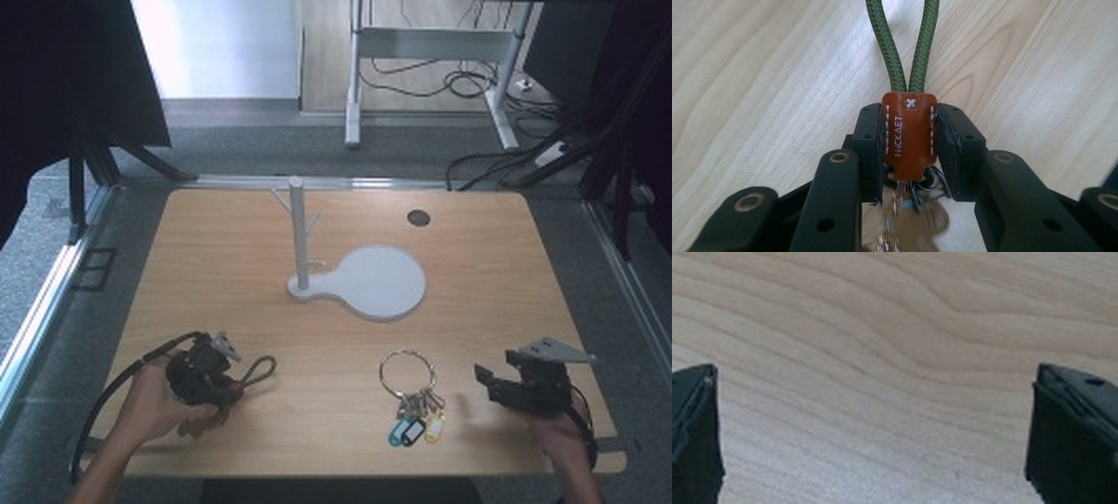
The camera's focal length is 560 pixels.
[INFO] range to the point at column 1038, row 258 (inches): 7.8
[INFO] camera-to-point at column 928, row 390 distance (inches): 6.6
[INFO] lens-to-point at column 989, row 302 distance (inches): 7.4
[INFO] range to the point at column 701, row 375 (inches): 3.5
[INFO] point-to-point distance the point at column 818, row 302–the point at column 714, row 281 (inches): 1.5
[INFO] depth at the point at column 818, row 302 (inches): 7.2
